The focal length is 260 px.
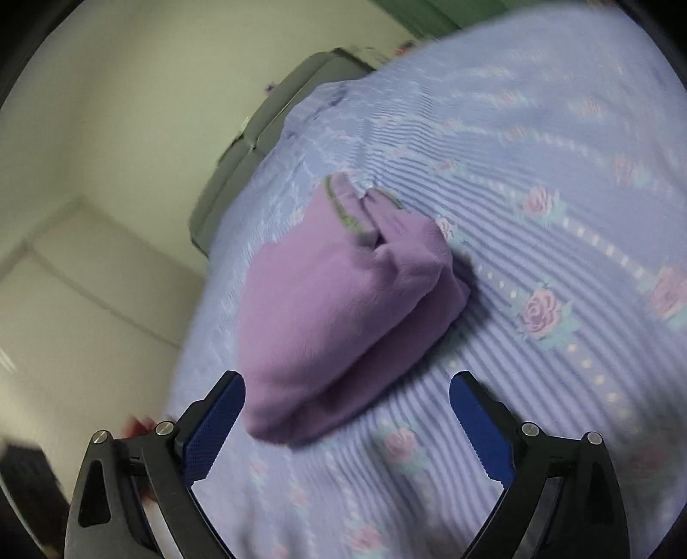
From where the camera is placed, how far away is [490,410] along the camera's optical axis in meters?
0.076

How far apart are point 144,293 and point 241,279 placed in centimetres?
188.9

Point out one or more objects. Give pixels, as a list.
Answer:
- white wardrobe (86, 309)

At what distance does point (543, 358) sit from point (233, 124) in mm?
2265

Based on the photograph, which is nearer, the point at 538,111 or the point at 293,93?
the point at 538,111

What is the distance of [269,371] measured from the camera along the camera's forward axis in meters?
0.141

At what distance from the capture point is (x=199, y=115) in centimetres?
149.6

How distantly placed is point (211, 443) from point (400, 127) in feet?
1.100

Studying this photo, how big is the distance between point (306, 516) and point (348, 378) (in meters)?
0.109

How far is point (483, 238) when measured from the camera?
0.132 meters

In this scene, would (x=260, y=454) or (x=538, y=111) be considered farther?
(x=260, y=454)

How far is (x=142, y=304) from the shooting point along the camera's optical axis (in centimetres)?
161.7

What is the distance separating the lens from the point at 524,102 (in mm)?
135

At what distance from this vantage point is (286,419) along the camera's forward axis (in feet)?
0.523

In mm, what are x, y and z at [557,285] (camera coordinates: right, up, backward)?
(92, 5, -90)

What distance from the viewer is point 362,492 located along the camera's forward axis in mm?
120

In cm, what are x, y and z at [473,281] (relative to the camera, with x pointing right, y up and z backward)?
(6.7, 0.8, -13.0)

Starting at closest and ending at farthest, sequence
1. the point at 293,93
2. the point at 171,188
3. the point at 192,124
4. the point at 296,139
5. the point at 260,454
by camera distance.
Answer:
the point at 260,454, the point at 296,139, the point at 293,93, the point at 192,124, the point at 171,188
